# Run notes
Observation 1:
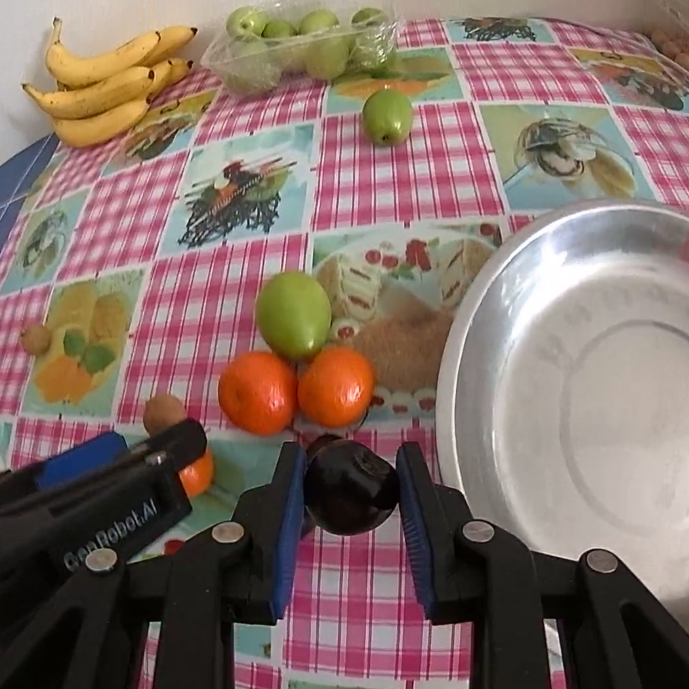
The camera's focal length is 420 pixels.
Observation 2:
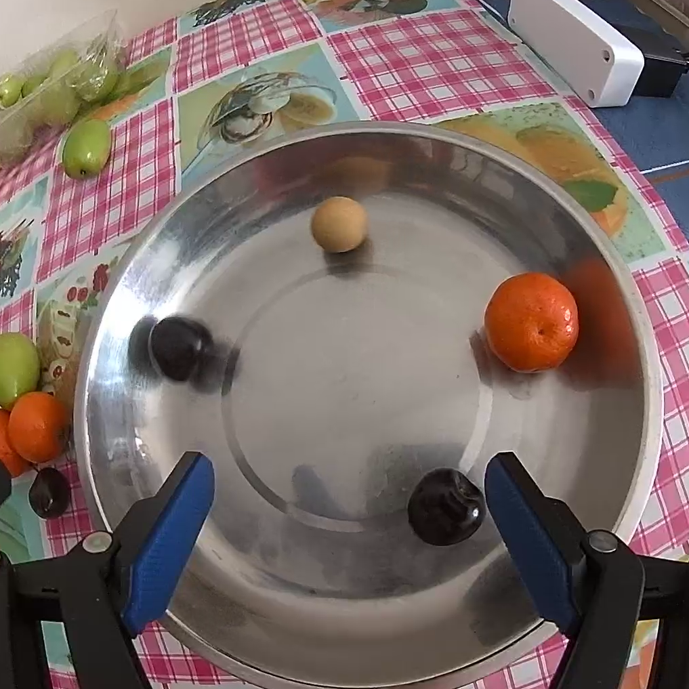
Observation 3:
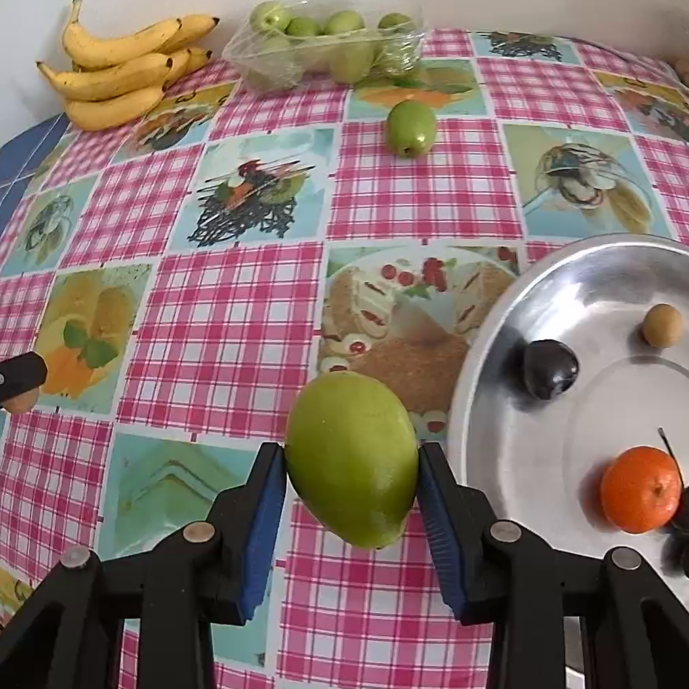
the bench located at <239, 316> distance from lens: 24.3 centimetres.
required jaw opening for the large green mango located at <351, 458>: 3.7 centimetres.
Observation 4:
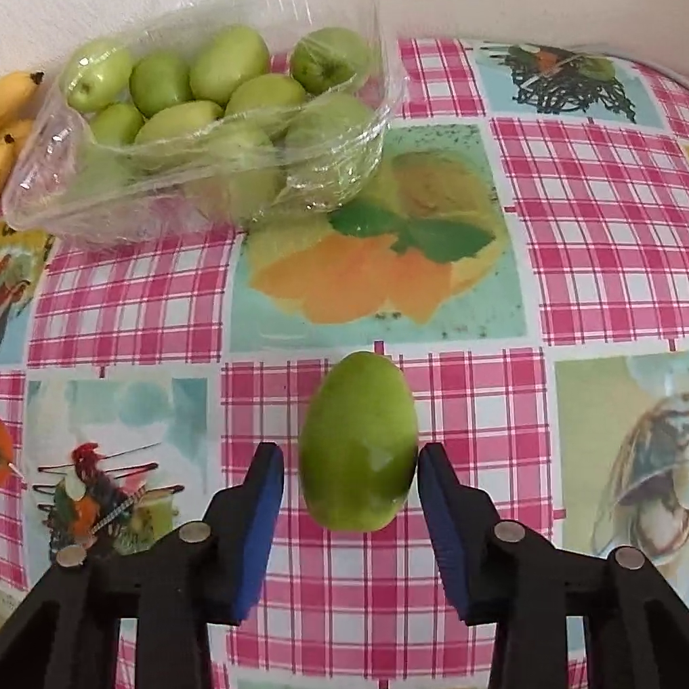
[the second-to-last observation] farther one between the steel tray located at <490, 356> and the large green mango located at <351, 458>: The steel tray.
